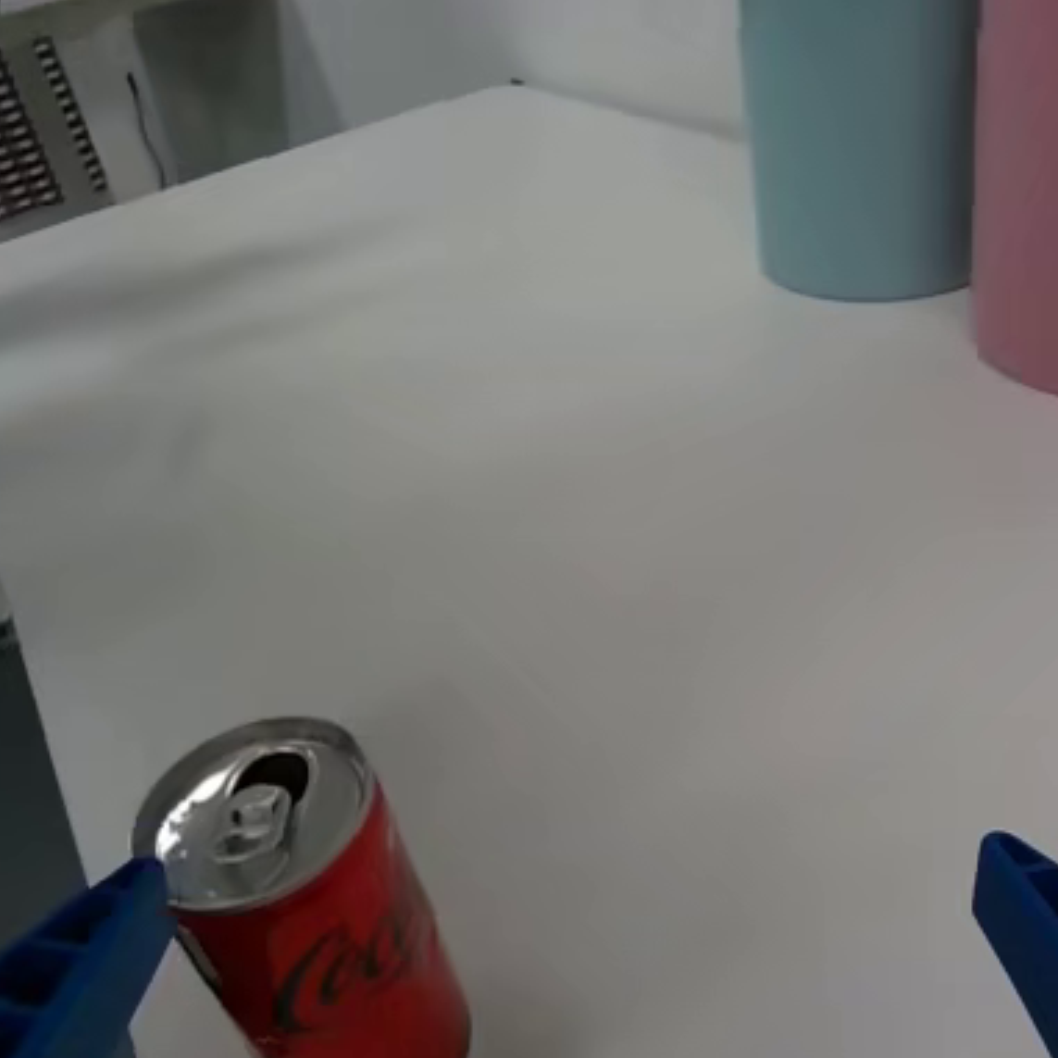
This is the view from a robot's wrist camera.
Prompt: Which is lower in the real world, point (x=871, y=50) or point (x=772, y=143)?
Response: point (x=772, y=143)

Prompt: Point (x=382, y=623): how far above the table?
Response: 0 inches

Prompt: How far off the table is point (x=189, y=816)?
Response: 4 inches

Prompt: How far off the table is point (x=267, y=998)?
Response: 3 inches

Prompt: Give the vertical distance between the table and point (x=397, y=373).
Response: 0 inches

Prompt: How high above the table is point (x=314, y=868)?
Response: 4 inches

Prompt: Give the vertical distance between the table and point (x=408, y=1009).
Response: 2 inches

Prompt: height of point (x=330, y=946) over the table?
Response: 3 inches

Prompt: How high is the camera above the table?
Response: 11 inches

